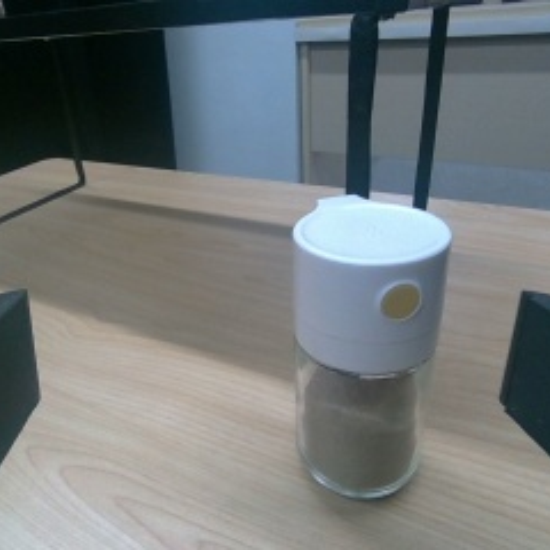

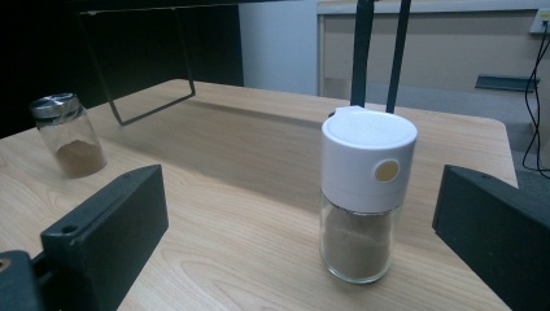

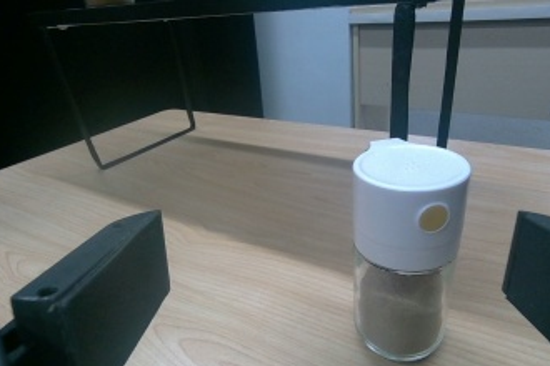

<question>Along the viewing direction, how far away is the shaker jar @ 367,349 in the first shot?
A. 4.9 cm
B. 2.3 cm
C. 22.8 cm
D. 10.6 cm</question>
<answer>C</answer>
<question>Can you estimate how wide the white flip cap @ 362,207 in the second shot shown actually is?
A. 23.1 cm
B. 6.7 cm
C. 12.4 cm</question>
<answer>B</answer>
